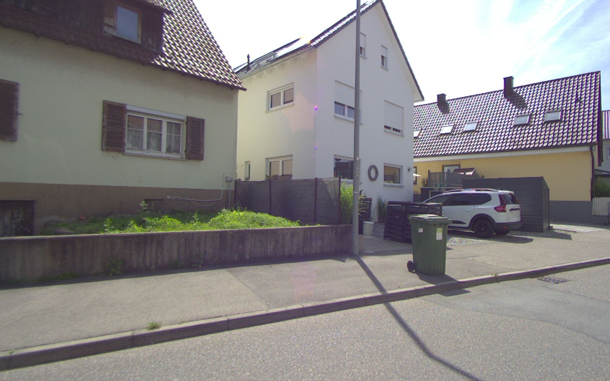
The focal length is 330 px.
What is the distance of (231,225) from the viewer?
733cm

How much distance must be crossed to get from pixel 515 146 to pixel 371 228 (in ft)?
36.7

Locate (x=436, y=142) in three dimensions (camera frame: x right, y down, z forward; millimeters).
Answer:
(8780, -3108, 22090)

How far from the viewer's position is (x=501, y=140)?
1915 cm

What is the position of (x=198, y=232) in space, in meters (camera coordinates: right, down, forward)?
(-2.12, 0.80, 6.71)

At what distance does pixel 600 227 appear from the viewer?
13.5m

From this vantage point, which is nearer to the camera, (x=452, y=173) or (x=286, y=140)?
(x=286, y=140)

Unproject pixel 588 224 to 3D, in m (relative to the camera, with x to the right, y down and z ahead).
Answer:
(12.25, 1.43, 14.14)

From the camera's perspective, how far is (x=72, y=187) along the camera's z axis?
8791 millimetres

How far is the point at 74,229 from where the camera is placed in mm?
7265

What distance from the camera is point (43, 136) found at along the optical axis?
27.6 ft

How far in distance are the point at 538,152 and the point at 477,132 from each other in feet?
11.9

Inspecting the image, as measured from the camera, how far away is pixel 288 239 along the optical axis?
755cm

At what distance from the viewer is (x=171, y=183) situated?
34.6ft

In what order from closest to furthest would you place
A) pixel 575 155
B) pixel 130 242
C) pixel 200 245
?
pixel 130 242, pixel 200 245, pixel 575 155

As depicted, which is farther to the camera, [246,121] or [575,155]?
[575,155]

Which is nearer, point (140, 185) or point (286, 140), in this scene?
point (140, 185)

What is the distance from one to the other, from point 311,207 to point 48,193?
6543 mm

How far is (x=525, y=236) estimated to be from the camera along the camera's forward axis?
1105 cm

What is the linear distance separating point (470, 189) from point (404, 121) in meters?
6.44

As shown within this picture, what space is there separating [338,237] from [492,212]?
637cm

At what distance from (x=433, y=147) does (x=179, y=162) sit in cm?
1689

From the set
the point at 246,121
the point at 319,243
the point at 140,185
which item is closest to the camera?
the point at 319,243
